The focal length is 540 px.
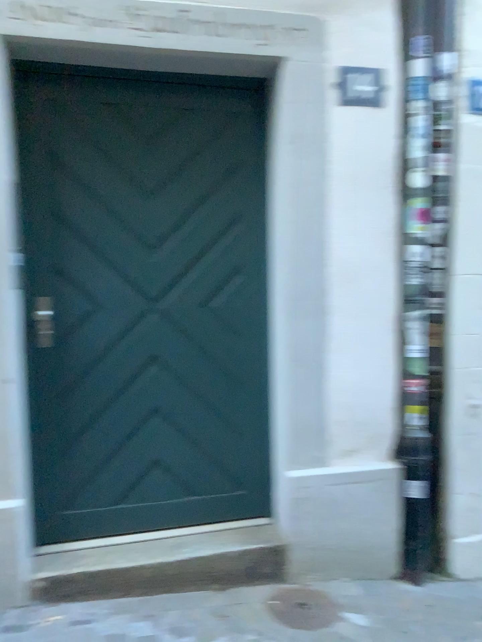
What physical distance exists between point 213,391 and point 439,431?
102cm

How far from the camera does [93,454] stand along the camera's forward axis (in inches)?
91.6

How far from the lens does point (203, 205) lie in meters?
2.39

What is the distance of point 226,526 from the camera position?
2412mm

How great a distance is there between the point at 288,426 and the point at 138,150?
139cm

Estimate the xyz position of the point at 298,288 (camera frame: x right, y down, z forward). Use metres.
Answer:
(0.26, -0.11, 2.38)

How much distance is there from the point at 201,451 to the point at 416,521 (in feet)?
3.31

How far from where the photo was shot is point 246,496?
2.48 m

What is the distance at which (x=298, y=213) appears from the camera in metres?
2.36

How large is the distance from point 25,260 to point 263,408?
1.20m

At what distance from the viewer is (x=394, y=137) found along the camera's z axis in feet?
7.75

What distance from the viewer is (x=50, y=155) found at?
2.22 m

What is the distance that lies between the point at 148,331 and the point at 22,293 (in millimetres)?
549

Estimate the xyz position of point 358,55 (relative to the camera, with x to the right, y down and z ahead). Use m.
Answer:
(0.49, -1.08, 2.22)

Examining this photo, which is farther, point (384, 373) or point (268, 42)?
point (384, 373)

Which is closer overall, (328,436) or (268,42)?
(268,42)

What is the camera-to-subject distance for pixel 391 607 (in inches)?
86.1

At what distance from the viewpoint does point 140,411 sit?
7.80 feet

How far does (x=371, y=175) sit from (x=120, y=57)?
1.15m

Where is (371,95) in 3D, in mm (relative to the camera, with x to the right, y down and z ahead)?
(553, -919, 2250)
